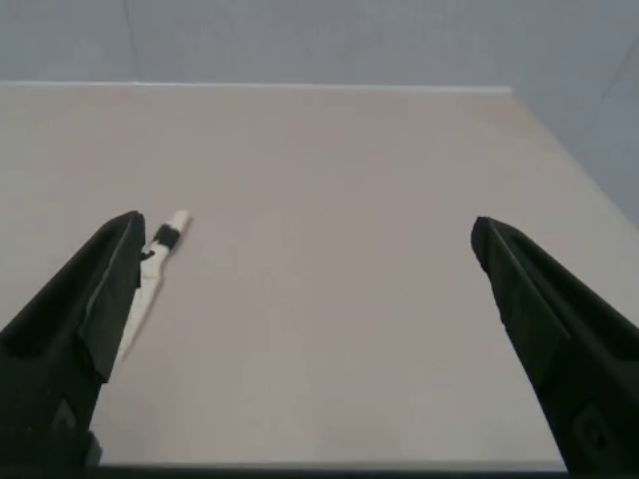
Find the distance between pixel x=208, y=40 and the camera. (Unit: cm) Reply in plain English. Answer: The estimated depth of pixel x=208, y=40 from the camera is 67.4 centimetres.
Find the distance between pixel x=340, y=266 and the camera. (Unit: cm) Reply in plain English. Answer: The estimated depth of pixel x=340, y=266 from the camera is 45.5 centimetres.
Find the distance between pixel x=525, y=33 and the camera. (Unit: cm) Reply in plain English. Answer: The estimated depth of pixel x=525, y=33 from the camera is 70.1 centimetres.
Find the distance between pixel x=64, y=140 and the camera. (Unit: cm) Reply in plain English. Answer: The estimated depth of pixel x=64, y=140 from the camera is 57.2 centimetres.
Find the distance between pixel x=602, y=116 and the camera. (Unit: cm) Reply in plain English. Answer: The estimated depth of pixel x=602, y=116 from the camera is 81.5 centimetres.
Find the distance between pixel x=511, y=77 and the camera. (Unit: cm) Reply in plain English. Answer: The estimated depth of pixel x=511, y=77 from the camera is 75.2 centimetres.
